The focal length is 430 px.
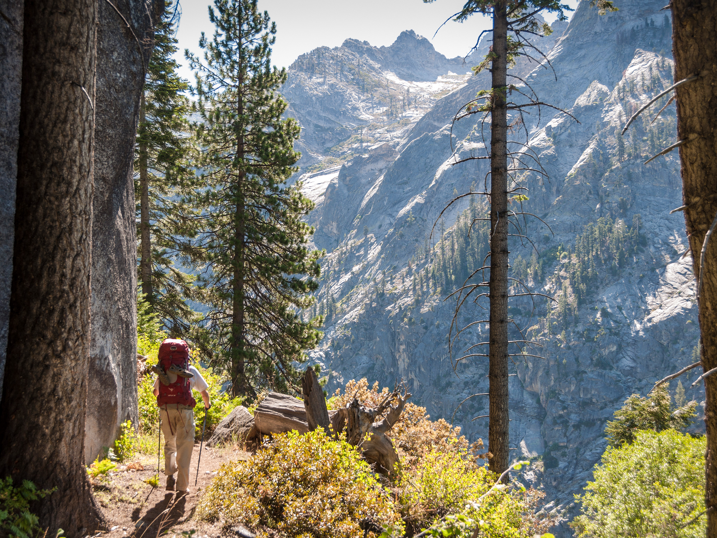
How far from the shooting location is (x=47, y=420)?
3.26 m

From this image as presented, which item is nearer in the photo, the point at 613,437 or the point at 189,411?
the point at 189,411

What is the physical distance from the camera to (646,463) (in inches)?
588

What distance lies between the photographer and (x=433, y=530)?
2.59 meters

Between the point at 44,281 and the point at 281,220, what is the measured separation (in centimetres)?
1050

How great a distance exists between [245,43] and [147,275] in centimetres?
828

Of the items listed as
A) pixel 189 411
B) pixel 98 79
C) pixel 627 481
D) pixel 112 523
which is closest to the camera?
pixel 112 523

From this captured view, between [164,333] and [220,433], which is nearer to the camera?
[220,433]

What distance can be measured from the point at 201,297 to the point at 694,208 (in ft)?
45.2

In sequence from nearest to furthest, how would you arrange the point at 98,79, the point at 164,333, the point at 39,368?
1. the point at 39,368
2. the point at 98,79
3. the point at 164,333

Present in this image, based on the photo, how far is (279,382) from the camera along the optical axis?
13.4 metres

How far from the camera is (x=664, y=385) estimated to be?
22592 mm

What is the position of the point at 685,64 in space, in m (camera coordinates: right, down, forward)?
(1.99, -1.25, 2.71)

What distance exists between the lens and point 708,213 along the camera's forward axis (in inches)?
104

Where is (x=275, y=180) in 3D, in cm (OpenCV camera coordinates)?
(-266, -281, 1358)

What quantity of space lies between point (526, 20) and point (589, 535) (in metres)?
17.5

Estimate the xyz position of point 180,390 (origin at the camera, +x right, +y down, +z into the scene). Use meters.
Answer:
(-2.12, 1.44, 5.02)

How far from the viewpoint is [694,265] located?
2840 millimetres

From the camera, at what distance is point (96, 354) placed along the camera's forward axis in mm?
5573

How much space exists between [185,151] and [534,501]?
43.8 ft

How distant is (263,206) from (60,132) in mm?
10228

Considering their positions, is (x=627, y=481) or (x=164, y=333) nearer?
(x=164, y=333)

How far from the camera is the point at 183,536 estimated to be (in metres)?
3.49
